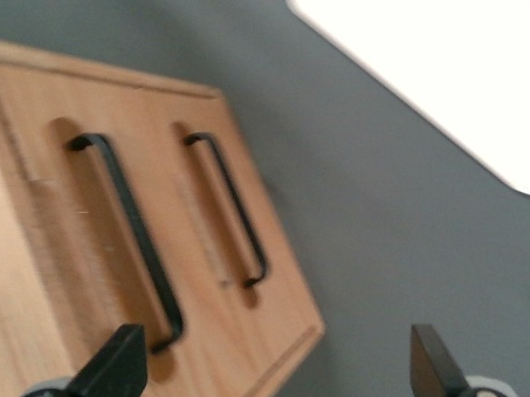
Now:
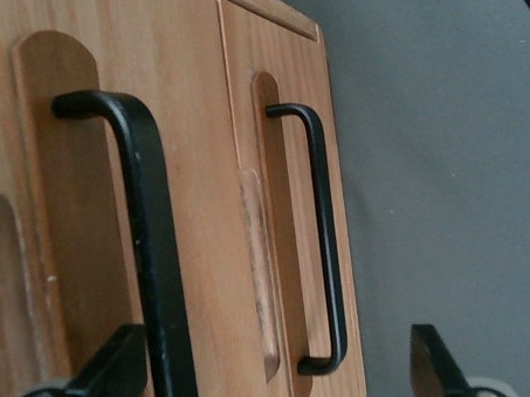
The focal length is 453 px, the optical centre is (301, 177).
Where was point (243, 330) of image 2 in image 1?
[196, 258]
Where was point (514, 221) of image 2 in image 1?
[369, 170]
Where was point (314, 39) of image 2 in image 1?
[213, 97]
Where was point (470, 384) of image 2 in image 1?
on the gripper
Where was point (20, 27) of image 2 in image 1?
[49, 119]
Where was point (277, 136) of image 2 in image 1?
[195, 154]
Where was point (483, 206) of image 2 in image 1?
[349, 167]
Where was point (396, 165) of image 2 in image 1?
[290, 160]
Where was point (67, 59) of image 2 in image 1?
[69, 128]
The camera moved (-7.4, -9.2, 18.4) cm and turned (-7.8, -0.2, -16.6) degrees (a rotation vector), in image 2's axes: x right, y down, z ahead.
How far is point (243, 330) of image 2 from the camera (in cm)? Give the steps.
Same point in image 1: (196, 258)
Lens distortion: small
With the camera's turn undone = (196, 258) rotated by (7.8, 0.2, 16.6) degrees = (189, 164)
Disparity in y = 164 - 330 = -166 px
Pixels from centre = 164 - 177 = -13 px
Depth = (focal length * move down - pixels from centre * move ahead) / disparity = (453 * (-9.2) - (-13) * 18.4) / (-166) = (-4167.6 - (-239.2)) / (-166) = -3928.4 / (-166) = 23.7 cm
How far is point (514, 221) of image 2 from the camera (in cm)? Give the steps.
Same point in image 1: (369, 170)
Lens distortion: small
With the camera's turn undone = (369, 170) rotated by (7.8, 0.2, 16.6) degrees = (379, 129)
Disparity in x = 379 - 514 = -135 px
Pixels from centre = 379 - 301 = 78 px
Depth = (focal length * move right - pixels from centre * move ahead) / disparity = (453 * (-7.4) - 78 * 18.4) / (-135) = (-3352.2 - 1435.2) / (-135) = -4787.4 / (-135) = 35.5 cm
